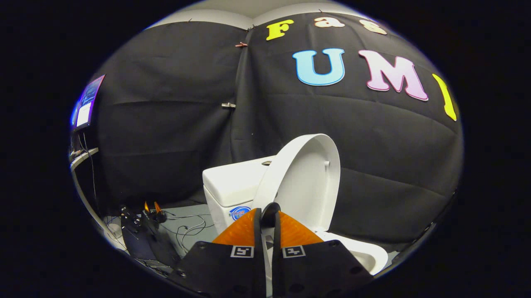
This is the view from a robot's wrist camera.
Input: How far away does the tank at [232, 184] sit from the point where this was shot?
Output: 220 mm
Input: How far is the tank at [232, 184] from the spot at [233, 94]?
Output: 1060 mm
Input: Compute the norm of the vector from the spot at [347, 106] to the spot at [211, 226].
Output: 1210 mm
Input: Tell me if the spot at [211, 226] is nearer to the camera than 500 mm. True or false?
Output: false
